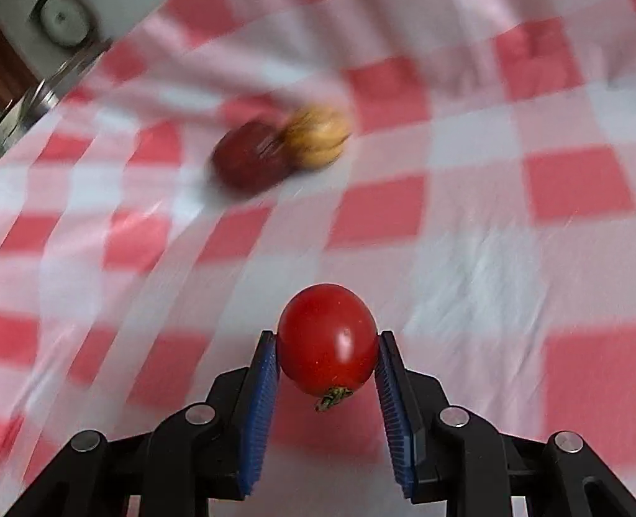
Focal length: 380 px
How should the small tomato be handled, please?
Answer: Please hold it with a light, even grip so that its skin doesn't split.
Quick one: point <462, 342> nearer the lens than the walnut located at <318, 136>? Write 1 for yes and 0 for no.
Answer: 1
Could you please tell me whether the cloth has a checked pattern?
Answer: Yes, it does.
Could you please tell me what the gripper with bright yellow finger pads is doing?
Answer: The gripper's finger pads are actually blue, and they are on either side of a small round red item.
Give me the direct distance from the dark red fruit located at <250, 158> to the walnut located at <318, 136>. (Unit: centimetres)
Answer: The distance of the dark red fruit located at <250, 158> from the walnut located at <318, 136> is about 5.3 centimeters.
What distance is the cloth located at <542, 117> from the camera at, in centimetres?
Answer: The distance between the camera and the cloth located at <542, 117> comes out to 19.9 centimeters.
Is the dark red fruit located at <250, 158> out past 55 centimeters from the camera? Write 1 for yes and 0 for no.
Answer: 0
